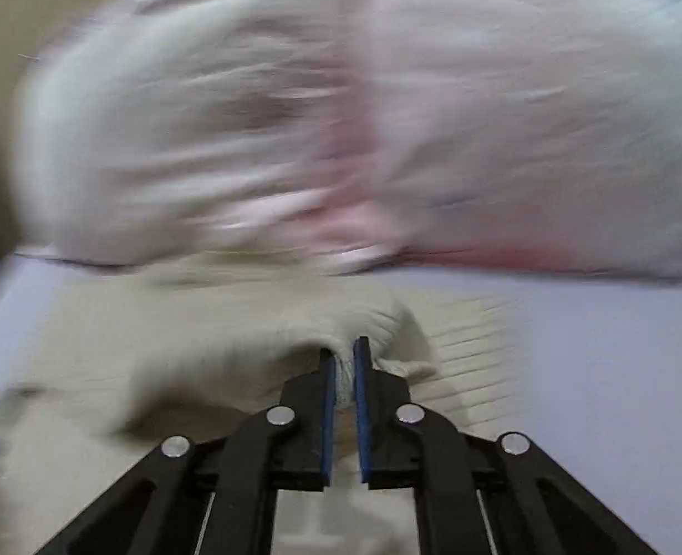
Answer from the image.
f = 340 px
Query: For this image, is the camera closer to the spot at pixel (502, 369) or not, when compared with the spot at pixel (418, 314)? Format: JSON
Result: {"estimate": true}
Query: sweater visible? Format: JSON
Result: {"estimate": true}
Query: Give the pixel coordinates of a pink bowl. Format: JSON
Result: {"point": null}
